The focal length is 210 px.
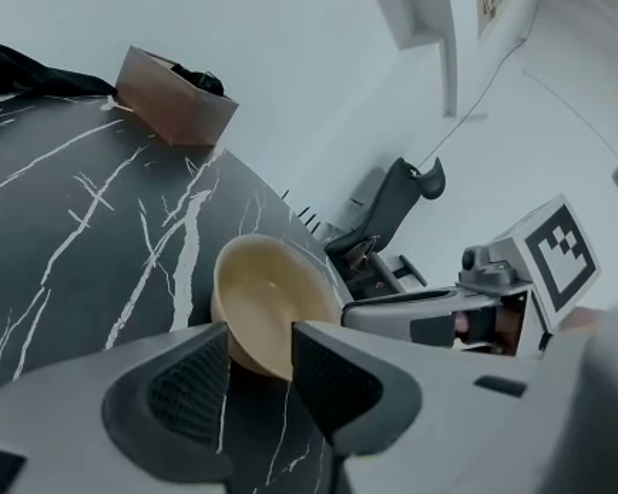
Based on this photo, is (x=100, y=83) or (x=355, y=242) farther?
(x=355, y=242)

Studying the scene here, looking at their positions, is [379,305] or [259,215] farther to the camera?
[259,215]

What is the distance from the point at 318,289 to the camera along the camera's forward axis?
0.654 ft

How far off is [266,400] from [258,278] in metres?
0.097

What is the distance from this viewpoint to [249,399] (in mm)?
131

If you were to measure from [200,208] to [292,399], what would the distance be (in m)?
0.209

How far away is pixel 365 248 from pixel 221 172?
90.8 cm

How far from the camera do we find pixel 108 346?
8.4cm

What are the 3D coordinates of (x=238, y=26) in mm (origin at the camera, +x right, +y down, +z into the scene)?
(-126, -482, 308)

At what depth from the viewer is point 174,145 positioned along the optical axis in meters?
0.262

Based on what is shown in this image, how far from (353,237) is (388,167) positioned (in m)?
0.449

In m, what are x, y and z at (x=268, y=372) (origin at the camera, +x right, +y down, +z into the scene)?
(-0.022, 0.078, 0.124)

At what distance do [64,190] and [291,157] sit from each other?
0.738 metres

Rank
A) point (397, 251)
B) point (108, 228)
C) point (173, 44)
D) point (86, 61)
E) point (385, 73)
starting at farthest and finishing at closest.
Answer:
1. point (397, 251)
2. point (385, 73)
3. point (173, 44)
4. point (86, 61)
5. point (108, 228)

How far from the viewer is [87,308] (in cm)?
8.4

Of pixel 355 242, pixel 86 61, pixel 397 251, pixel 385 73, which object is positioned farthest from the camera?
pixel 397 251

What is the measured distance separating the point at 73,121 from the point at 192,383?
12.48 inches

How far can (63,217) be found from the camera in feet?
0.302

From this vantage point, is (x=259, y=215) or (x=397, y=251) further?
(x=397, y=251)

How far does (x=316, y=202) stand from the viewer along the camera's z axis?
41.76 inches

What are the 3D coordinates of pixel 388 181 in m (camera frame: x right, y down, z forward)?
(0.383, -0.301, 0.997)

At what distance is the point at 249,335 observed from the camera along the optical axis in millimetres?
159

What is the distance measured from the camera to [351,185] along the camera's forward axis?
1.104 metres
